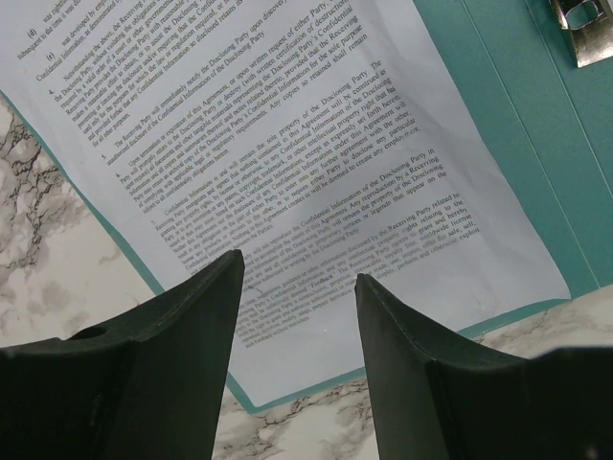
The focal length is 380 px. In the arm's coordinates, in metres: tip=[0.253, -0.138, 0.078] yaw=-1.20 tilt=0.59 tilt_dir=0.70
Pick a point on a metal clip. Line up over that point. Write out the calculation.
Metal clip: pixel (592, 38)
Spot straight below the gripper: (322, 232)
Error right in the picture ≈ 0.113 m
Error up in the picture ≈ 0.092 m
Picture right, in the arm's axes = (cos(yaw), sin(yaw)) = (cos(-1.20), sin(-1.20)) = (0.362, -0.932)
Picture up, in the arm's axes = (-sin(yaw), cos(yaw)) = (0.932, 0.362)
Move = error right × picture right + error up × picture up = 0.113 × (0.362, -0.932) + 0.092 × (0.932, 0.362) = (0.127, -0.072) m
Target = tip + move = (0.253, -0.138) + (0.127, -0.072) = (0.380, -0.210) m
Distance to move = √(0.127² + (-0.072)²) = 0.146 m
Lined up to begin with (within 0.02 m)? 0.146 ≥ 0.02, so no
